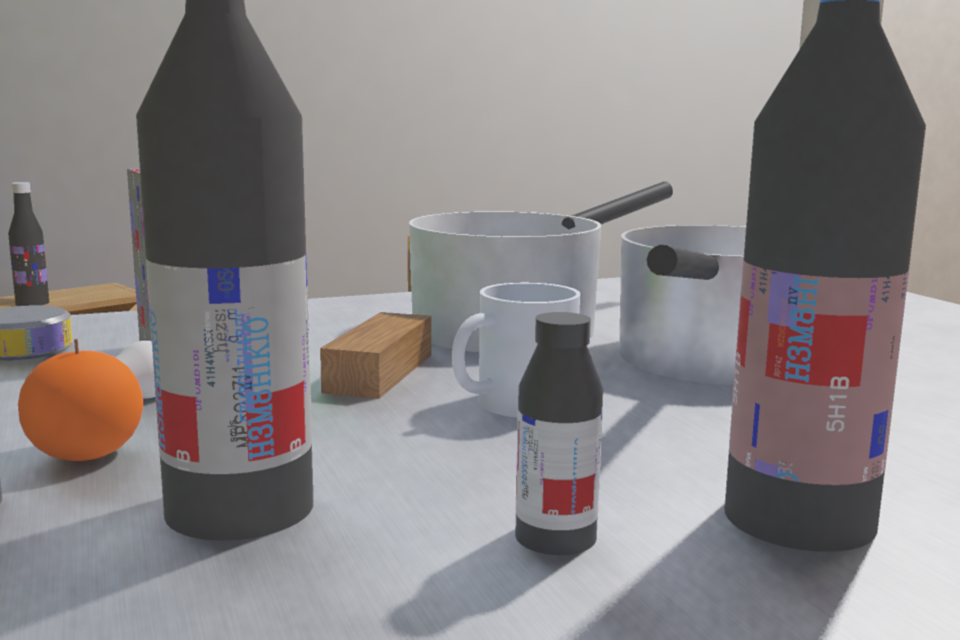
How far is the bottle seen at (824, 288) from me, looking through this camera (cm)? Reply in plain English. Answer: Estimated at 49.7 cm.
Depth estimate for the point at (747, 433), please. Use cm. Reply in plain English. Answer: 54.1 cm, roughly.
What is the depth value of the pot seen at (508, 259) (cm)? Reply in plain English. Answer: Somewhere near 90.2 cm.
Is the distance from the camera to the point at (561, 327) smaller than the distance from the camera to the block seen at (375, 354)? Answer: yep
